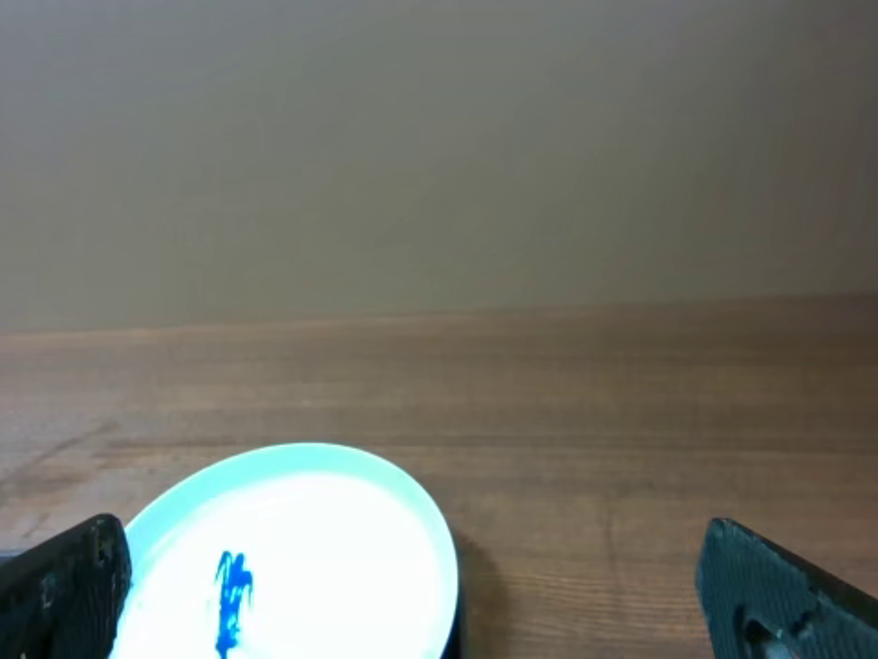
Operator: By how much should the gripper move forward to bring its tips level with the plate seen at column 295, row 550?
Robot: 17.1 cm or so.
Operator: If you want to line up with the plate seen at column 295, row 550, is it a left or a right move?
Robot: From what I can see, left.
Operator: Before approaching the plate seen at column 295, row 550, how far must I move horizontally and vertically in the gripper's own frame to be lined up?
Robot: It's 6.5 cm left and 17.3 cm down in the gripper's frame.
